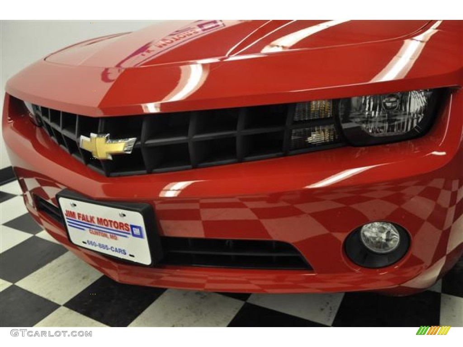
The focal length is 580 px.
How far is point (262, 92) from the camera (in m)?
1.530
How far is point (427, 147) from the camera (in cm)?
153.7
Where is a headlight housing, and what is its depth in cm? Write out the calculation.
Location: (365, 118)
Opposite edges: (292, 131), (436, 109)
Apparent size = sqrt((436 - 292)^2 + (131 - 109)^2) = 146 px
Actual size ≈ 39.6 cm
Distance from the camera = focal length * actual size / apparent size = 580 * 39.6 / 146 = 157.3 cm
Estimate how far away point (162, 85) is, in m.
1.622
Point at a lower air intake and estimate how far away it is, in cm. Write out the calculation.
Location: (216, 249)
Opposite edges: (37, 207), (311, 268)
Apparent size = sqrt((311 - 37)^2 + (268 - 207)^2) = 281 px
Actual size ≈ 84.7 cm
Distance from the camera = focal length * actual size / apparent size = 580 * 84.7 / 281 = 174.8 cm
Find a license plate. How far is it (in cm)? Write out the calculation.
Location: (107, 229)
Opposite edges: (59, 207), (149, 248)
Apparent size = sqrt((149 - 59)^2 + (248 - 207)^2) = 99 px
Actual size ≈ 29.9 cm
Distance from the camera = focal length * actual size / apparent size = 580 * 29.9 / 99 = 175.2 cm
